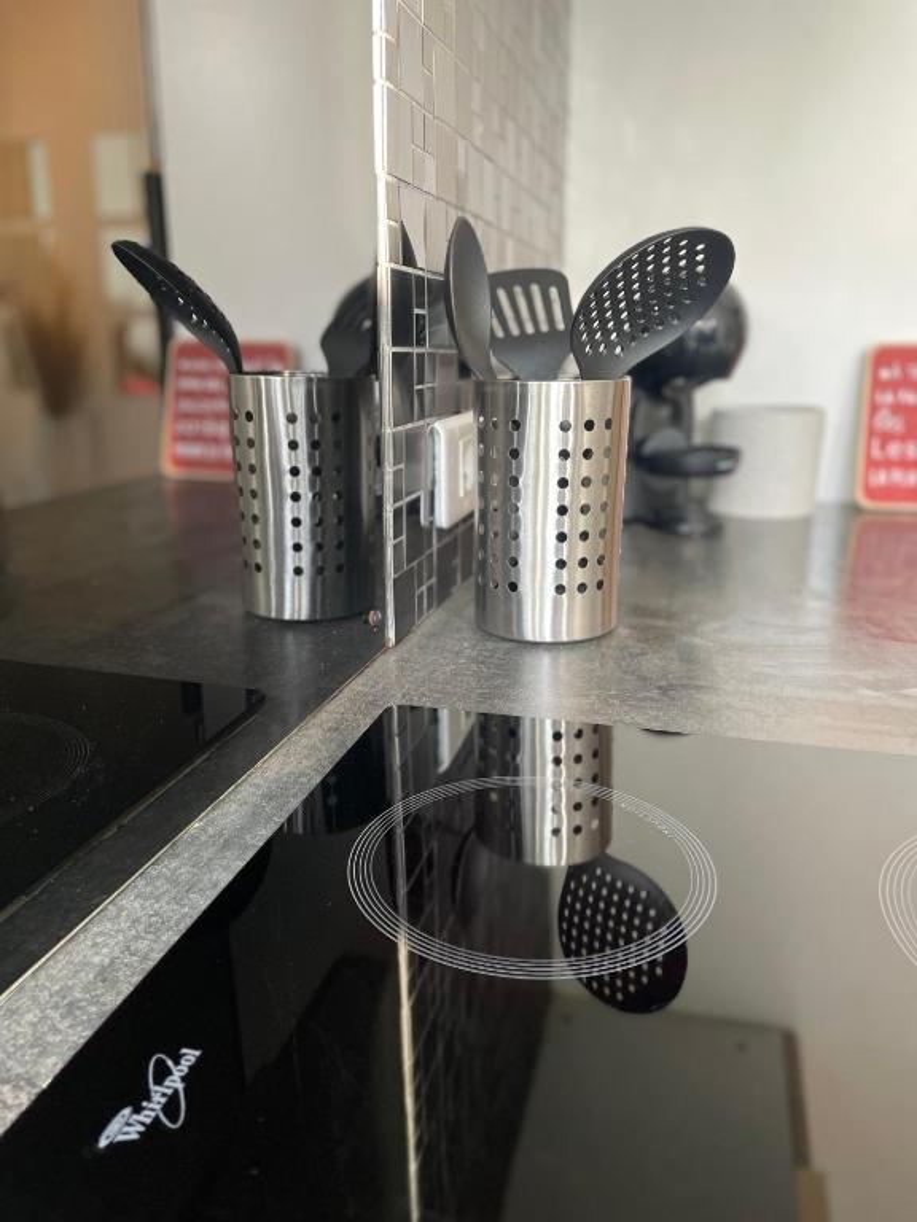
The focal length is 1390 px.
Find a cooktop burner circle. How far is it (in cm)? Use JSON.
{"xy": [545, 965], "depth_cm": 65.2}
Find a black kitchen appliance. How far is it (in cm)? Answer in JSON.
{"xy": [675, 424], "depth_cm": 142.6}
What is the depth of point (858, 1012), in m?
0.635
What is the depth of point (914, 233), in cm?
152.7
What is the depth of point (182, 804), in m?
0.754
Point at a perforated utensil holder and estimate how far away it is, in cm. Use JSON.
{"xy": [550, 508], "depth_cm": 95.8}
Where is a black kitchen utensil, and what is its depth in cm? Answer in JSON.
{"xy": [648, 299], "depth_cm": 94.1}
